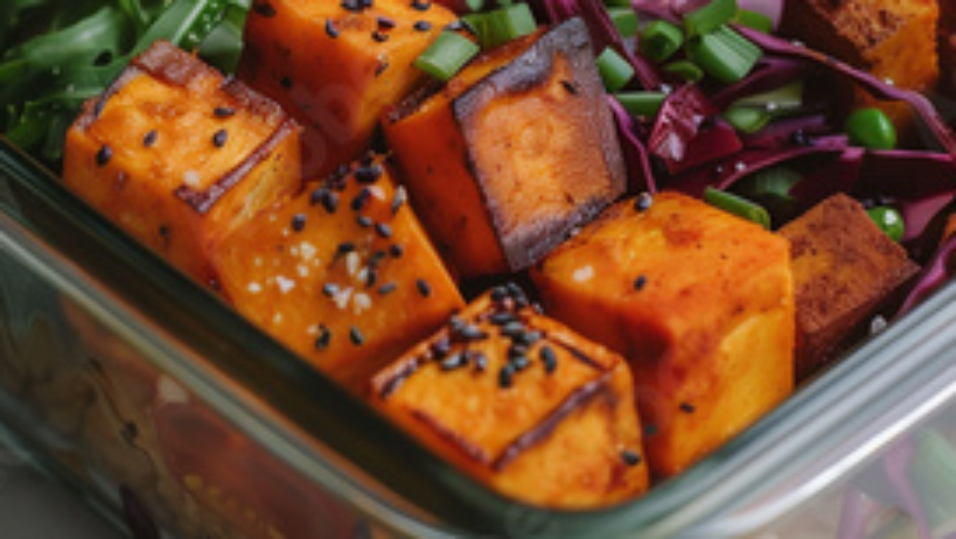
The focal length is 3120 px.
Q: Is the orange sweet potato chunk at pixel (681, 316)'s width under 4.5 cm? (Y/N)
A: Y.
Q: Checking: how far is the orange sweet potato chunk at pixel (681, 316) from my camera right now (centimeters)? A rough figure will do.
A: 31
